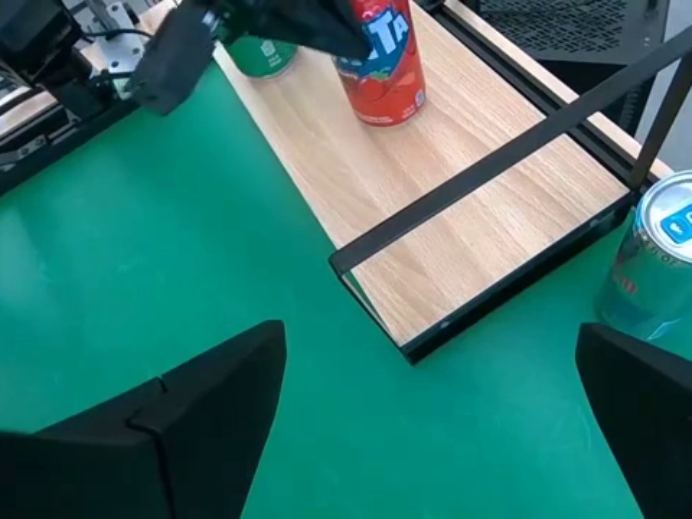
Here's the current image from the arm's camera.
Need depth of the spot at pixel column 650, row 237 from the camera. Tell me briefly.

In camera coordinates, the spot at pixel column 650, row 237 has a depth of 0.213 m.

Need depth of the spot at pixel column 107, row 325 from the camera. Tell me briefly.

In camera coordinates, the spot at pixel column 107, row 325 has a depth of 0.459 m.

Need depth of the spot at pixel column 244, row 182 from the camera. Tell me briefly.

In camera coordinates, the spot at pixel column 244, row 182 has a depth of 0.485 m.

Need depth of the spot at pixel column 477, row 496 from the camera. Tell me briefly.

In camera coordinates, the spot at pixel column 477, row 496 has a depth of 0.302 m.

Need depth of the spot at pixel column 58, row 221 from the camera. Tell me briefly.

In camera coordinates, the spot at pixel column 58, row 221 has a depth of 0.542 m.

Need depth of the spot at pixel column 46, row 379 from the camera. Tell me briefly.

In camera coordinates, the spot at pixel column 46, row 379 has a depth of 0.453 m.

